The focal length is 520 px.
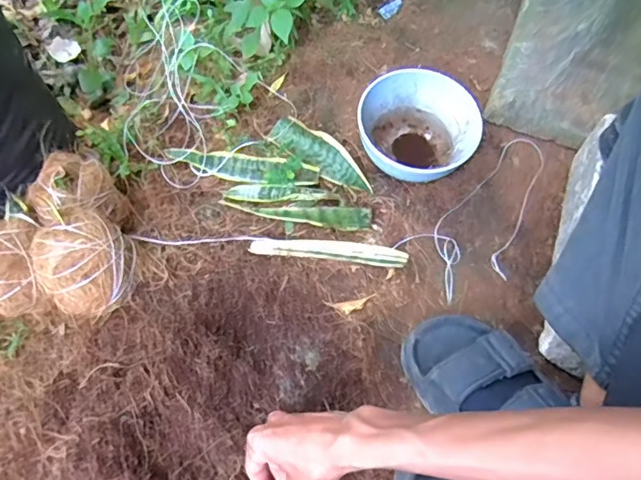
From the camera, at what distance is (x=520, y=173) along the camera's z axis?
69.0 cm

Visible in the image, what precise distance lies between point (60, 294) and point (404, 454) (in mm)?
379

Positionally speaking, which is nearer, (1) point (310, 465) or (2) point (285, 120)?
(1) point (310, 465)

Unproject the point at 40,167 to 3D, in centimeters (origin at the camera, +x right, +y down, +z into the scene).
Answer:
(-31.1, -8.1, 57.3)

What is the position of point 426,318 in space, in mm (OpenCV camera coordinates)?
(124, 92, 603)

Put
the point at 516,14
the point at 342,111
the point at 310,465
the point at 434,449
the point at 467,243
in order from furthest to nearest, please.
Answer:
the point at 516,14 → the point at 342,111 → the point at 467,243 → the point at 310,465 → the point at 434,449

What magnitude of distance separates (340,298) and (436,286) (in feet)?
0.380

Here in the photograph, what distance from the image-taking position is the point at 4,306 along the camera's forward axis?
0.542 metres

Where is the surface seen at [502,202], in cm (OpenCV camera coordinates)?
(23.6, -4.9, 67.1)

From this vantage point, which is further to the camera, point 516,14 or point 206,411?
point 516,14

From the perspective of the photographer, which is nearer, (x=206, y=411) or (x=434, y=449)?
(x=434, y=449)

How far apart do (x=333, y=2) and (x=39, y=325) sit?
614 millimetres

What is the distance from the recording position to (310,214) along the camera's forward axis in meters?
0.639

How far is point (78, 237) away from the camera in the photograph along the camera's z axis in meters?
0.514

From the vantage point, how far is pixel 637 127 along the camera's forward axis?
35.2 centimetres

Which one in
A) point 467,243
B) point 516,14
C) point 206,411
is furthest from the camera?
point 516,14

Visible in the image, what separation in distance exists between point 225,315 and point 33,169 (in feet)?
0.871

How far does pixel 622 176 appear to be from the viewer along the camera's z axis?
1.203 feet

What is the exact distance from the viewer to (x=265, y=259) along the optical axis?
0.618 meters

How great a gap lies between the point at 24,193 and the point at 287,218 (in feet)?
0.951

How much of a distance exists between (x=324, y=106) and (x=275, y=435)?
468mm

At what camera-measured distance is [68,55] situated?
0.753 meters

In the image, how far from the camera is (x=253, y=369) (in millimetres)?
552
